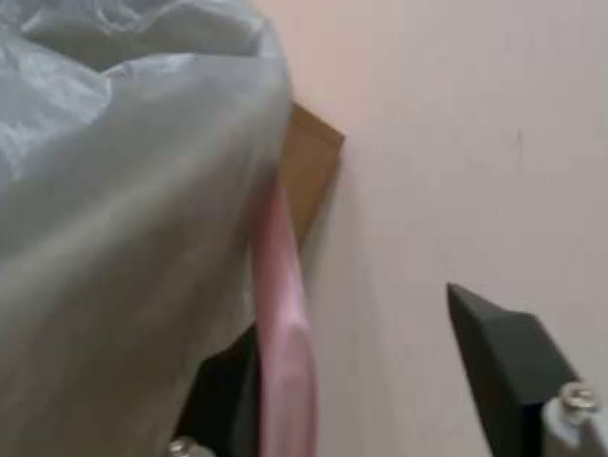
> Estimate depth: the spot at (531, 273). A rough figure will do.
527 mm
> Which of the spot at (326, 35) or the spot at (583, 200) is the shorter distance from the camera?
The spot at (583, 200)
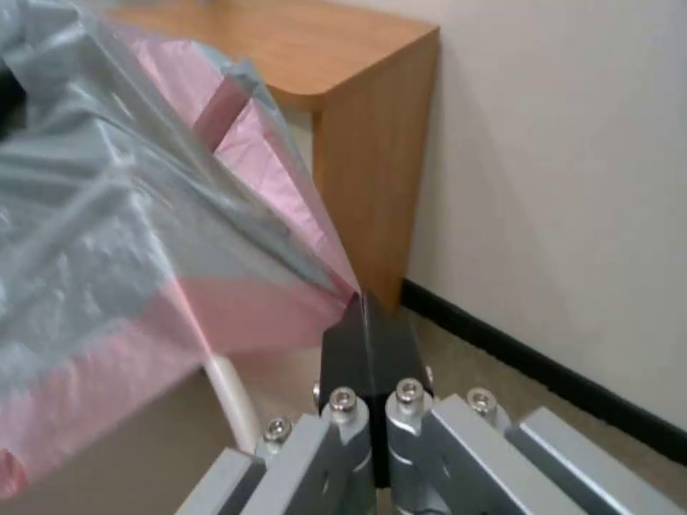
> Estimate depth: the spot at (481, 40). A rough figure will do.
525 mm
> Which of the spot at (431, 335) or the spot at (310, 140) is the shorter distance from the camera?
The spot at (310, 140)
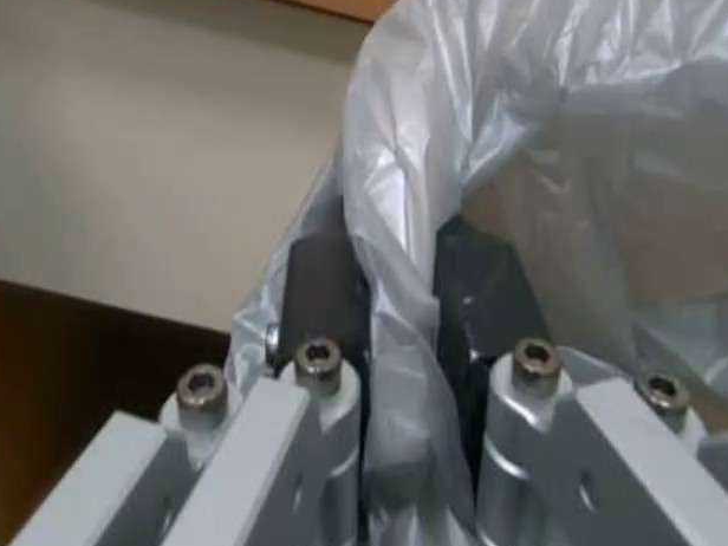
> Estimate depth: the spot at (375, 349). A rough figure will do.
109 mm
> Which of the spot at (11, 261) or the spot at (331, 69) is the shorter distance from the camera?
The spot at (331, 69)
